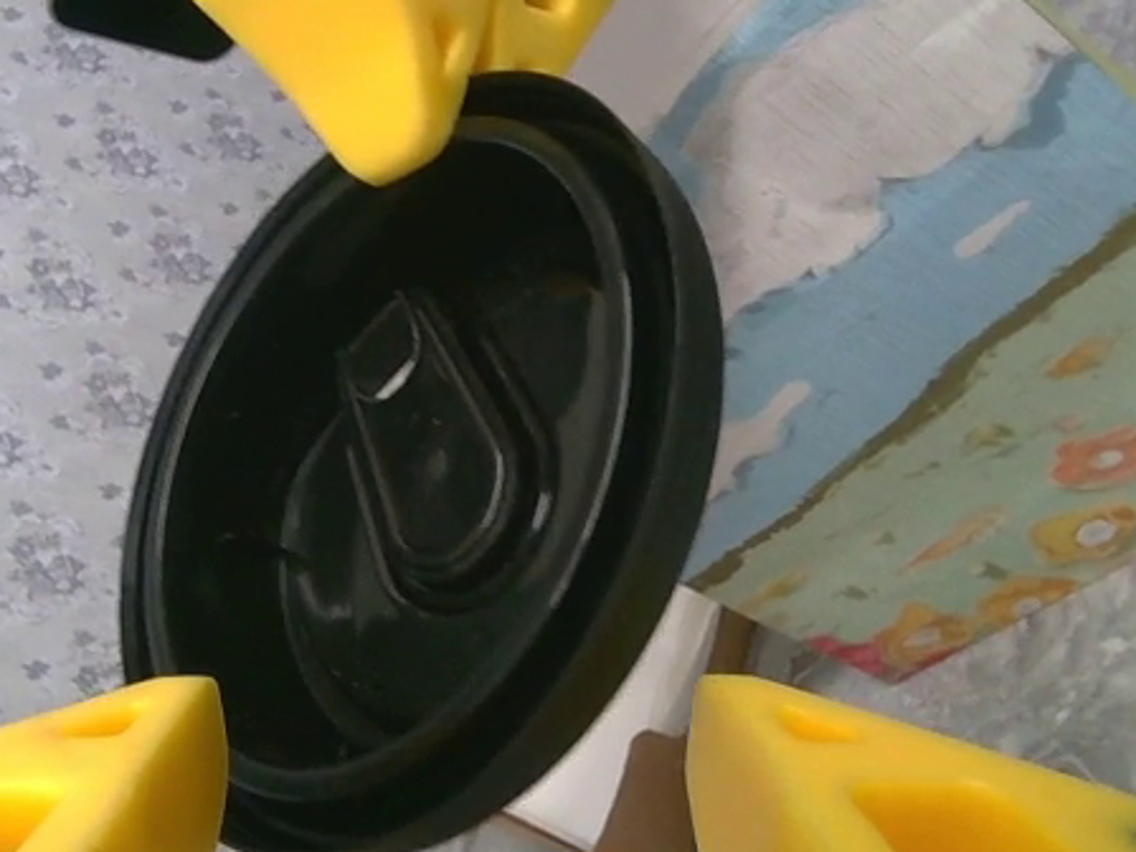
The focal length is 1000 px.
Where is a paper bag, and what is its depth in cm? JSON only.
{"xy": [972, 237], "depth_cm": 25.7}
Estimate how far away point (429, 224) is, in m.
0.13
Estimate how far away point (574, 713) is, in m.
0.08
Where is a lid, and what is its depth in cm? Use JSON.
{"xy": [432, 457], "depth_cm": 12.1}
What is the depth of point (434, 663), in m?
0.11
